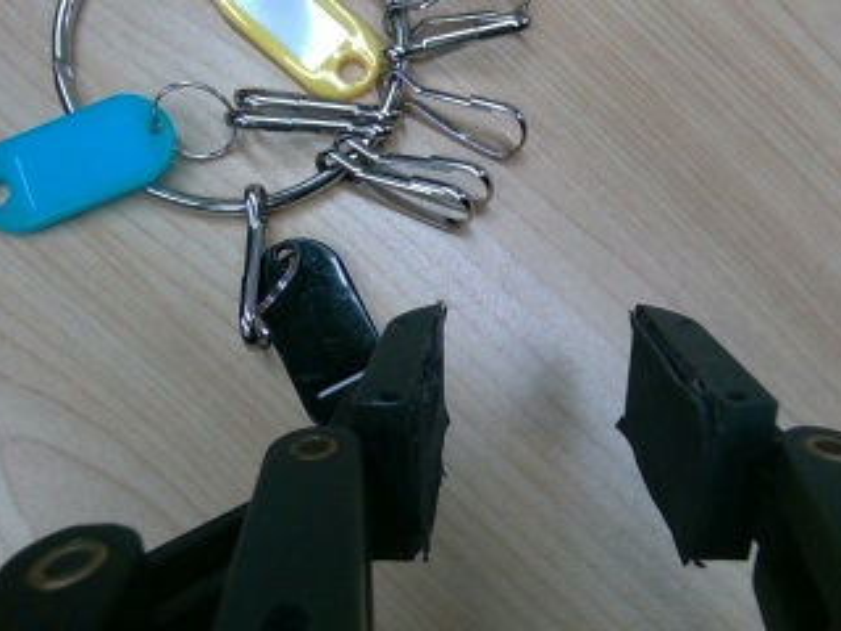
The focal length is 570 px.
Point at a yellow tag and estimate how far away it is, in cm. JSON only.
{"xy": [308, 32], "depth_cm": 14.1}
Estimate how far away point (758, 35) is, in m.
0.156
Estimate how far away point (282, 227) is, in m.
0.135
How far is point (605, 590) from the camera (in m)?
0.129
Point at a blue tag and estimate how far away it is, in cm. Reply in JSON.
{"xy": [88, 159], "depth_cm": 12.6}
